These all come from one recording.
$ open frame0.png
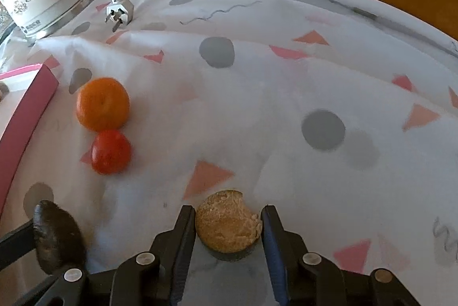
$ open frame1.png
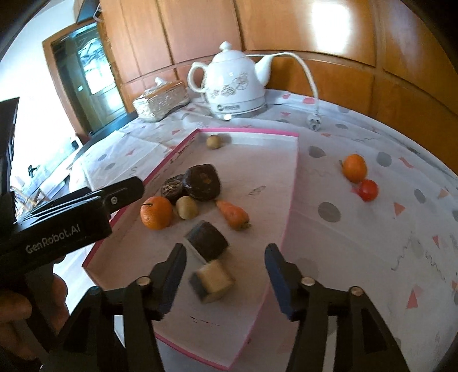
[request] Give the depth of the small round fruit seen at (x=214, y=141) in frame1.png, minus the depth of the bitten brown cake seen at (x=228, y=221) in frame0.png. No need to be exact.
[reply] 18 centimeters
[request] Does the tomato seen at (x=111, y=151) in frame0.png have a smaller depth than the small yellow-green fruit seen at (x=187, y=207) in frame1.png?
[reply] yes
